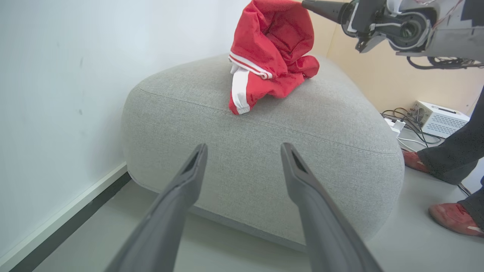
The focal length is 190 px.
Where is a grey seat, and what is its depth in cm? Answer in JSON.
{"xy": [332, 124], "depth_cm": 31.3}
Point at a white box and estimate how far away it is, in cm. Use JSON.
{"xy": [438, 118], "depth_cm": 116.7}
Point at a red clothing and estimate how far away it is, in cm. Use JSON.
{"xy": [272, 49], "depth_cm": 32.3}
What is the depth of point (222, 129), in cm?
31.6
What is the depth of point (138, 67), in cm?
47.5
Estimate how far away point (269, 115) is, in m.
0.321
